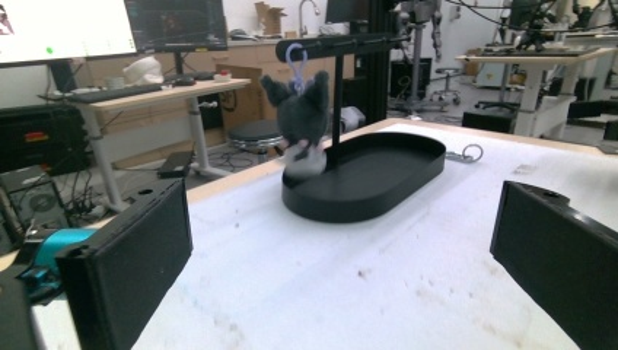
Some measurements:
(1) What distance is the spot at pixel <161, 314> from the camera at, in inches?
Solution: I'd say 9.7 in.
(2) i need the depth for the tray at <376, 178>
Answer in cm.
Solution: Depth: 46.7 cm.
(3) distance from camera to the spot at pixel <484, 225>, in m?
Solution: The depth is 0.346 m.
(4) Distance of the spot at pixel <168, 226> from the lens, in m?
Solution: About 0.081 m.
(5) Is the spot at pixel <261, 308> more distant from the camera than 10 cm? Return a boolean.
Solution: True
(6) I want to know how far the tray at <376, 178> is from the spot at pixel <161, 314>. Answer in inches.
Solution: My estimate is 12.8 in.
